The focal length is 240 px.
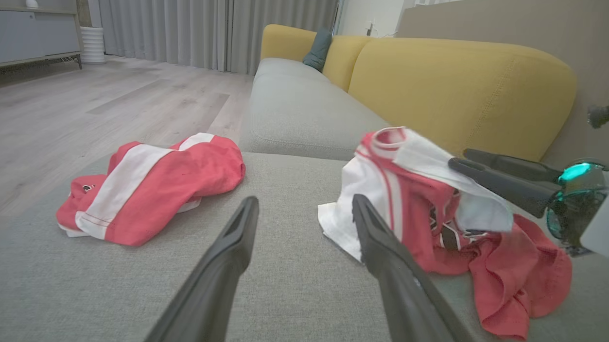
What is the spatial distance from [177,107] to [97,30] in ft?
5.851

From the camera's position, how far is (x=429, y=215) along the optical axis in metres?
0.242

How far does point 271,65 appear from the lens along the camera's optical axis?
192.7 cm

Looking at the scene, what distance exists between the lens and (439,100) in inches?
30.03

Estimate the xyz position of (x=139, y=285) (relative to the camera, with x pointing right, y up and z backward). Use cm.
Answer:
(-13.9, -9.7, -19.0)

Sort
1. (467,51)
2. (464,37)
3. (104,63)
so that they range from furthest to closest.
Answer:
1. (104,63)
2. (464,37)
3. (467,51)

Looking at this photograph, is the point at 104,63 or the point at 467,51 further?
the point at 104,63

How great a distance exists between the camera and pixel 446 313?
5.4cm

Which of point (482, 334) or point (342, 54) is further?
point (342, 54)

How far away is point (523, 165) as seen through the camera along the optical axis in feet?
0.717

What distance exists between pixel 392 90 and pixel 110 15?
3.818 metres

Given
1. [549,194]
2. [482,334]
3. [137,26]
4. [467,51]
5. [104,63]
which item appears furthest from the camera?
[137,26]

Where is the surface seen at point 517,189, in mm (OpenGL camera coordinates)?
(171, -15, -185)

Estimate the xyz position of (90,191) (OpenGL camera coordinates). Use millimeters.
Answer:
(-234, -23, -250)

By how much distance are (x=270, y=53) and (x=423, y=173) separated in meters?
2.769

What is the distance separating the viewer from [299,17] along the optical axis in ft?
10.731

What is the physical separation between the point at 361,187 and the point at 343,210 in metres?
0.033

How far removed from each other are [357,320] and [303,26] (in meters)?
3.783

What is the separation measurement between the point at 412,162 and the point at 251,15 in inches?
145.19

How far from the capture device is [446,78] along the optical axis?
0.746 meters

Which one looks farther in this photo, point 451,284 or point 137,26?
point 137,26

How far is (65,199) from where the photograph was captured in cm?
27.7

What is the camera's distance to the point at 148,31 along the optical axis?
3.109 meters
